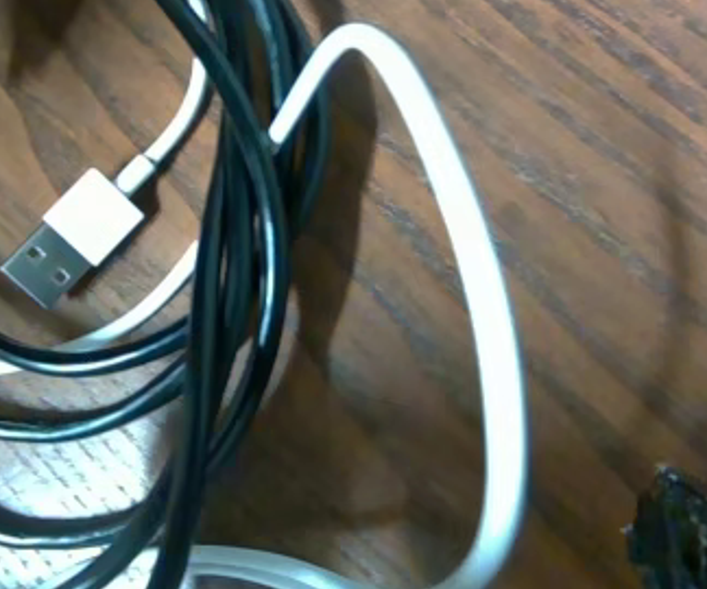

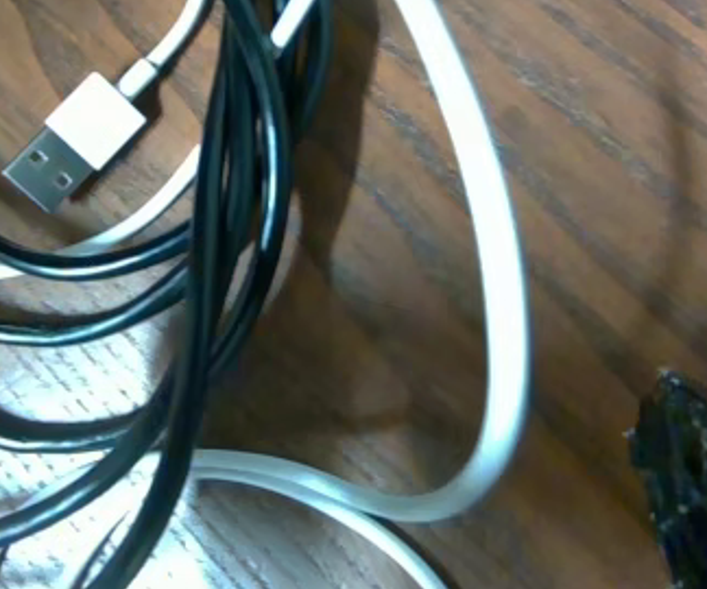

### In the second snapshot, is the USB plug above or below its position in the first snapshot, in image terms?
above

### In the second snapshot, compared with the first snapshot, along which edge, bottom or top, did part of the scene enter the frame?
bottom

